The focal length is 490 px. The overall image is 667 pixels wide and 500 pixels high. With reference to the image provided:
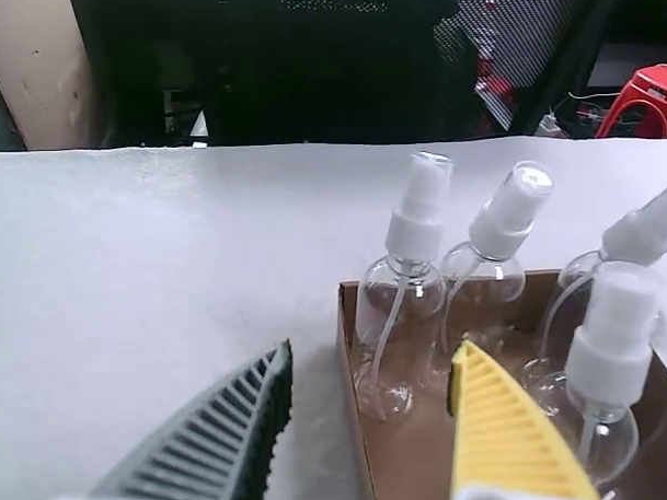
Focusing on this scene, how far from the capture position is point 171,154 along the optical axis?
1.644 ft

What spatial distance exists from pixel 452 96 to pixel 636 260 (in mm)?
434

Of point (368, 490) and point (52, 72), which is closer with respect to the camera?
point (368, 490)

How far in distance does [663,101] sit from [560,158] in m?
1.285

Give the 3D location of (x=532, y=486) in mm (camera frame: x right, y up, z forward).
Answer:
(33, -39, 82)

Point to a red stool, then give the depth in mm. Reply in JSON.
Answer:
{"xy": [640, 95], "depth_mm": 1569}

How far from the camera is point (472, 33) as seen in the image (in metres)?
0.540

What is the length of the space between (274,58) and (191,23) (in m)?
0.095

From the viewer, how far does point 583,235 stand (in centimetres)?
42.4

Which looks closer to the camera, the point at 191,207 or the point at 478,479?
the point at 478,479

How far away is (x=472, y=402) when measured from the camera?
105 millimetres

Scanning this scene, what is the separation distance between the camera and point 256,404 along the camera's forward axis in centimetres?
10.0

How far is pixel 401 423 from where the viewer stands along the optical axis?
0.285 meters

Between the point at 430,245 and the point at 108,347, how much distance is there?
0.228 m

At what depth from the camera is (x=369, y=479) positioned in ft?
0.675

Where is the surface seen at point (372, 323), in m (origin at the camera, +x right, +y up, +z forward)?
(0.019, -0.035, 0.236)

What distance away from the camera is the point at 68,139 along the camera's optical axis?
118.2 cm

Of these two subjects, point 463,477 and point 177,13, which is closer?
point 463,477
